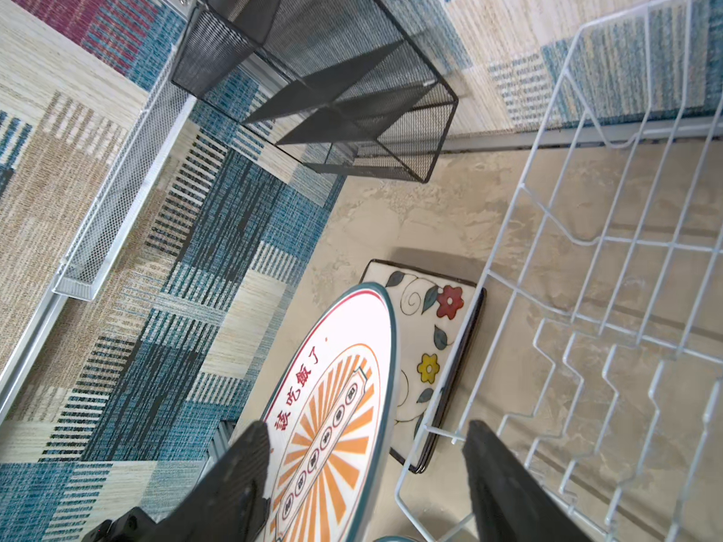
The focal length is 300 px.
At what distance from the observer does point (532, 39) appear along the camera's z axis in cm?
33.3

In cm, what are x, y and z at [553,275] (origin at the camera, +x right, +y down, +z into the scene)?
(22.0, 0.4, 34.5)

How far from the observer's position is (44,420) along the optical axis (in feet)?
1.966

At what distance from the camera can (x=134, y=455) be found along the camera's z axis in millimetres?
708

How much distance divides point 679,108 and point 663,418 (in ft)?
0.965

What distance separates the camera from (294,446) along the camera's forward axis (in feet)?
0.677

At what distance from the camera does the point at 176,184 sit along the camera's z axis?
62.6 centimetres

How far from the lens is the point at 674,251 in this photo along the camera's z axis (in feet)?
0.909

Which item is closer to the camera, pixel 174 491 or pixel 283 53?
pixel 283 53

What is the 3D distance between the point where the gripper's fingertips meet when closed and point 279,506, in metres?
0.133

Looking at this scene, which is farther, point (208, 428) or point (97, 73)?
point (208, 428)

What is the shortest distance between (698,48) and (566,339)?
0.272 meters

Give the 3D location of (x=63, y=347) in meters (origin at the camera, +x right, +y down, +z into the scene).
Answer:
(-0.563, 0.135, 0.588)

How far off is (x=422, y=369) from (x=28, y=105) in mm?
710

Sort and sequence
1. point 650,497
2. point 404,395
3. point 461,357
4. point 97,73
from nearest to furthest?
1. point 650,497
2. point 461,357
3. point 404,395
4. point 97,73

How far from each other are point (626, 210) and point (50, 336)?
2.973ft

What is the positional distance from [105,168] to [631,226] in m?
0.793

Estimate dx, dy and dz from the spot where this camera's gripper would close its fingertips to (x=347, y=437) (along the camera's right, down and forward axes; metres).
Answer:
(-0.010, 0.030, 0.062)

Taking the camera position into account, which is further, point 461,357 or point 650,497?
point 461,357

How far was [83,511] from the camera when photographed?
2.220 ft

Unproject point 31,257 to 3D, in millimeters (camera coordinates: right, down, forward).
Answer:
(-563, -21, 532)

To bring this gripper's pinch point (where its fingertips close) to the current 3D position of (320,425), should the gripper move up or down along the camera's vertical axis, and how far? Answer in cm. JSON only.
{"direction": "down", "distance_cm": 4.0}

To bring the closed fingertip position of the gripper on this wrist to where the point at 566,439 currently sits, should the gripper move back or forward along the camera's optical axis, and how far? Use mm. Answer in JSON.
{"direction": "forward", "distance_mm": 195}

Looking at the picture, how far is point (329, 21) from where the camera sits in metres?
0.454

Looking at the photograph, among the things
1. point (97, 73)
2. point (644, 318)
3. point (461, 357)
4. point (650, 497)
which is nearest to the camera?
point (650, 497)

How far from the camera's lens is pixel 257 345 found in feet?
2.667

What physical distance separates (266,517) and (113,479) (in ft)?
2.505
